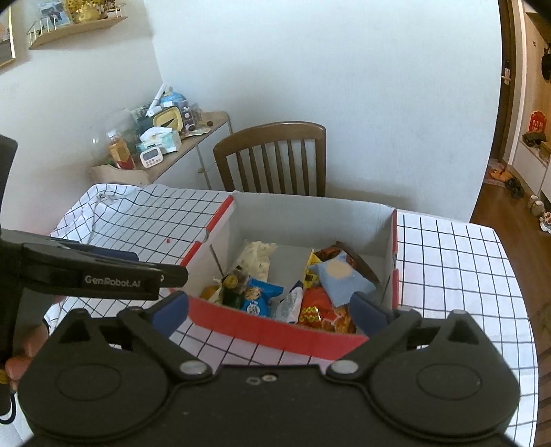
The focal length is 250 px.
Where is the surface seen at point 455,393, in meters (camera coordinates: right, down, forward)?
(0.042, 0.036, 0.038)

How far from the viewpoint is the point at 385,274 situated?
0.365 metres

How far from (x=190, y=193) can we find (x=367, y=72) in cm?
83.7

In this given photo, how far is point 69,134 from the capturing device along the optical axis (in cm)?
69.0

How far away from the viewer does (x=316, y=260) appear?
0.376 m

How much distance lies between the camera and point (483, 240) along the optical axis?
402 mm

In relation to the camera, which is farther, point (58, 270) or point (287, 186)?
point (287, 186)

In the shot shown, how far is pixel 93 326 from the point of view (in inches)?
2.58

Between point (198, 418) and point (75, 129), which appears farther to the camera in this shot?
point (75, 129)

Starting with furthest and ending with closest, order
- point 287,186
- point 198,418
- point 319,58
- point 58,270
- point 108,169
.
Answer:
1. point 287,186
2. point 319,58
3. point 108,169
4. point 58,270
5. point 198,418

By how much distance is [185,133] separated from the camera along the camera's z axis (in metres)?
1.057

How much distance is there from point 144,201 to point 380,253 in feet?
2.134

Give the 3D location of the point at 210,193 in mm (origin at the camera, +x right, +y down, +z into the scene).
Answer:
(-158, -109, 670)

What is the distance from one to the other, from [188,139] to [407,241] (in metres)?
0.926

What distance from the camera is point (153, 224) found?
60.8 cm

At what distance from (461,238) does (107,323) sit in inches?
22.39

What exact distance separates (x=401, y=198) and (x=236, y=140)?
85.1cm

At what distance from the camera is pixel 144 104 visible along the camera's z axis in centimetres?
102.5

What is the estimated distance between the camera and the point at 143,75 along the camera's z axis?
0.962 meters

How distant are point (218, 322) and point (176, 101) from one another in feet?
3.619

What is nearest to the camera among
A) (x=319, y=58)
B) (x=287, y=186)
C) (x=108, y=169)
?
(x=108, y=169)

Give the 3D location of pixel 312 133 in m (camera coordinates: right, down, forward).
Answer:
(0.169, -0.400, 0.952)

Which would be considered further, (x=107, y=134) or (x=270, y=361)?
(x=107, y=134)
